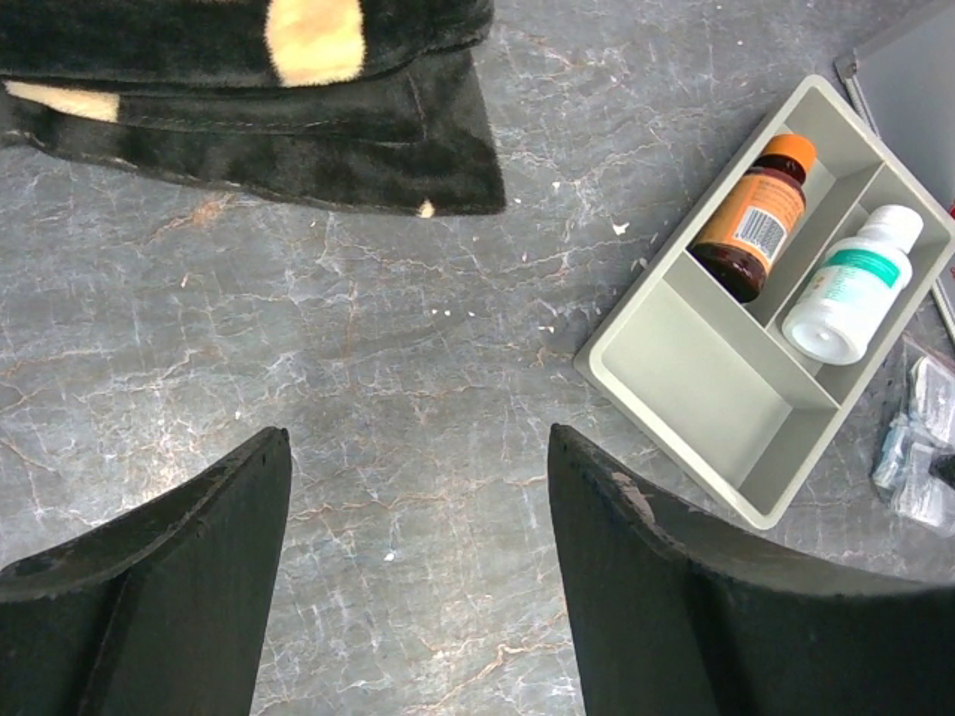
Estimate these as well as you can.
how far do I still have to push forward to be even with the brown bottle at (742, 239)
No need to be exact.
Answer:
around 19 cm
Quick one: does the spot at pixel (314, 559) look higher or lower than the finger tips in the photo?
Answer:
lower
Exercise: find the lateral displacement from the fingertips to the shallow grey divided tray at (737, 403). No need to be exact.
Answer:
right 19 cm
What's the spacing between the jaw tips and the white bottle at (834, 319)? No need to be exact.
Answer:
around 31 cm
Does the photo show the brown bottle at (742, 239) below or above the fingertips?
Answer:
above
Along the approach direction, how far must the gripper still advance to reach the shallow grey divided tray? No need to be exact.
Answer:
around 14 cm
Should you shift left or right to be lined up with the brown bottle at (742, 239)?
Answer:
right
